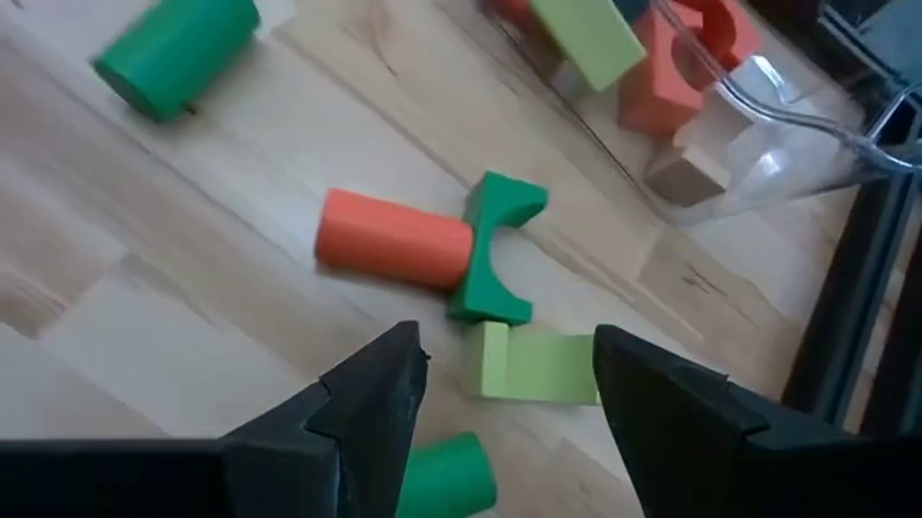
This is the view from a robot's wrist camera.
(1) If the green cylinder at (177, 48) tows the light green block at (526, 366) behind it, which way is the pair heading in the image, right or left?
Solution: left
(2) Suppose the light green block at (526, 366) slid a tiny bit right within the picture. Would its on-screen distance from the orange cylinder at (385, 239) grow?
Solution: yes
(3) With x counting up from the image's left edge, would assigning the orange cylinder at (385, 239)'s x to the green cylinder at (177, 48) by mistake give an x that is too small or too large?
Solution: too large
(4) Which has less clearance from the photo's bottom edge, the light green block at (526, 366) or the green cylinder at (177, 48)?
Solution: the light green block
